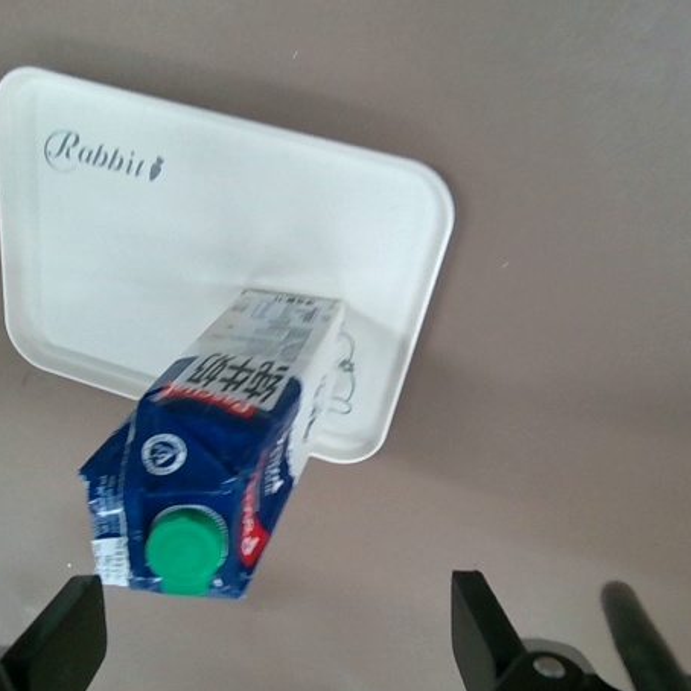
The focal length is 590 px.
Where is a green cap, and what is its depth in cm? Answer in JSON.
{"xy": [186, 547], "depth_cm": 23.6}
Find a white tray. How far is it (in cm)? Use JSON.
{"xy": [122, 262], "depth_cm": 41.3}
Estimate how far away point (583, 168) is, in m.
0.325
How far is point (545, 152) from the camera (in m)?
0.326
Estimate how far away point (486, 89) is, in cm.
31.9
